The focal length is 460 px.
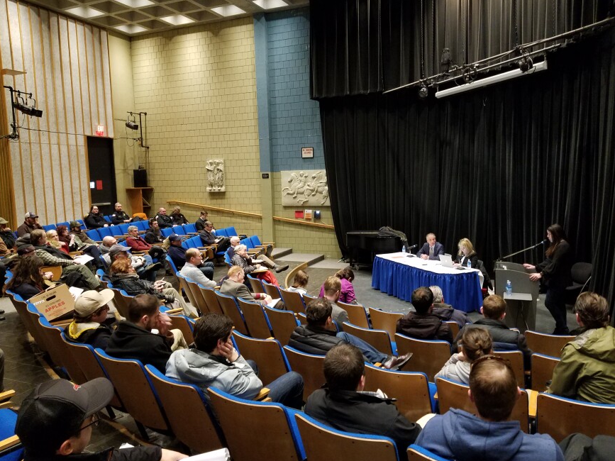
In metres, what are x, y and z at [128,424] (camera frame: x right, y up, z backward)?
(-1.29, -1.39, -3.31)

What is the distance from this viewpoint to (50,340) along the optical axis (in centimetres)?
365

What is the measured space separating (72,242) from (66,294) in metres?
4.90

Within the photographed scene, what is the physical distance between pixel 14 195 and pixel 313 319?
10.2 m

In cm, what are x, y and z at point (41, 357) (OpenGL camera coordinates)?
(-276, -131, -479)

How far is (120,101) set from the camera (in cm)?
1350

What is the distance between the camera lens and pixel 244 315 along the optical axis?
15.6ft

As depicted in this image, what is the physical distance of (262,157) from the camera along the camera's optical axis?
1232 centimetres

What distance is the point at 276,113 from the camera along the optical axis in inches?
477

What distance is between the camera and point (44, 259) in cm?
644

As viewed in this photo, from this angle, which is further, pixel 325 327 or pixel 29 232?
pixel 29 232

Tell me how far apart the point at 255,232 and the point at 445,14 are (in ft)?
23.2

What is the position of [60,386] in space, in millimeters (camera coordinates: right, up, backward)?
(-848, -535, -1587)

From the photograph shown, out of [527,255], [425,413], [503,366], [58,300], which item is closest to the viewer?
[503,366]

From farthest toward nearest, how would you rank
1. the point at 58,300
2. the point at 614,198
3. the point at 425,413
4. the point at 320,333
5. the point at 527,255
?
1. the point at 527,255
2. the point at 614,198
3. the point at 58,300
4. the point at 320,333
5. the point at 425,413

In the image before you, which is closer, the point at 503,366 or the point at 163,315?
the point at 503,366

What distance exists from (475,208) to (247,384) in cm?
746

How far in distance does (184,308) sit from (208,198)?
8.35m

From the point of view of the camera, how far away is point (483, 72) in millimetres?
7951

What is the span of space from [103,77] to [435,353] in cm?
1266

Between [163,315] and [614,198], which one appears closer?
[163,315]

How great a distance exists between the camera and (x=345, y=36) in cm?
1051

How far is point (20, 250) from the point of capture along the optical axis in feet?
20.8
